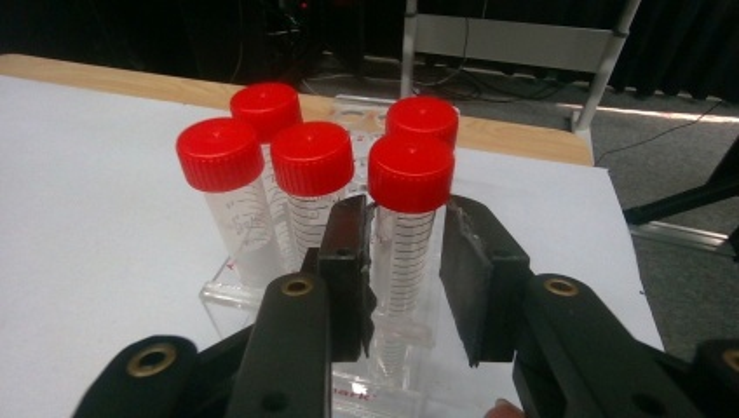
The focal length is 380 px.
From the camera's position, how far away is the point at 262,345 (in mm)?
55

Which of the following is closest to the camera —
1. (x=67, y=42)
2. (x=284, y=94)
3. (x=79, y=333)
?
(x=284, y=94)

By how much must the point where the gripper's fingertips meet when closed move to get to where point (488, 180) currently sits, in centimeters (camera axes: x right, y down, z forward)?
(8.3, -2.8, 17.8)

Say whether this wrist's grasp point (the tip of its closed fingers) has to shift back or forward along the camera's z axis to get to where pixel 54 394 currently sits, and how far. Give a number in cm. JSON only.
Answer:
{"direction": "forward", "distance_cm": 5.9}

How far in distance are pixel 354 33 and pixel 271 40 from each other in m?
0.361

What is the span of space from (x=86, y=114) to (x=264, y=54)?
1.282 metres

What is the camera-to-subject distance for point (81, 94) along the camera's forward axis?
1.341ft

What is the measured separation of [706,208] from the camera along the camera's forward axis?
1.216 m

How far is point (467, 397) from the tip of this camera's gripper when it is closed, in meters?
0.101

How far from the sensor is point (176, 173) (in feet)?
0.983

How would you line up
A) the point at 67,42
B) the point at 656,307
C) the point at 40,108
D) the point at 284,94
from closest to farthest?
the point at 284,94 → the point at 40,108 → the point at 656,307 → the point at 67,42

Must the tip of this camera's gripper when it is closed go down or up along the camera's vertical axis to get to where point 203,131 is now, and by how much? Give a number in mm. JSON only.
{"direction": "up", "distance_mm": 27}

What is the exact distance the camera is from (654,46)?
1670mm

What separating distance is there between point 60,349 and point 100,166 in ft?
0.562

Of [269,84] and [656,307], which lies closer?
[269,84]

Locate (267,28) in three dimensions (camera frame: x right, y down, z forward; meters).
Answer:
(-0.439, -0.779, 1.635)

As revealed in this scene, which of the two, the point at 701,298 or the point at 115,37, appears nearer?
the point at 701,298

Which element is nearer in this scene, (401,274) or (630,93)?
(401,274)

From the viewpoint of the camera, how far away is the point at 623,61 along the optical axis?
1.758 m

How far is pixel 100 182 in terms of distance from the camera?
29.1 cm

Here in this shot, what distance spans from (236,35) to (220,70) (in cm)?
15.7

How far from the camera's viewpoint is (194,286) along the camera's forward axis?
217 mm

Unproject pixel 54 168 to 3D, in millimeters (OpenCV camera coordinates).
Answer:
(-255, -33, 305)

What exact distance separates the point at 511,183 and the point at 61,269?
30.4 centimetres

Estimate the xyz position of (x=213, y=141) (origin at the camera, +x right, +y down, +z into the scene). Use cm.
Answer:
(-3.9, -1.7, 9.5)

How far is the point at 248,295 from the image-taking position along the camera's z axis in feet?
0.409

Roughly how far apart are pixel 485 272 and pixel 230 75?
1625 mm
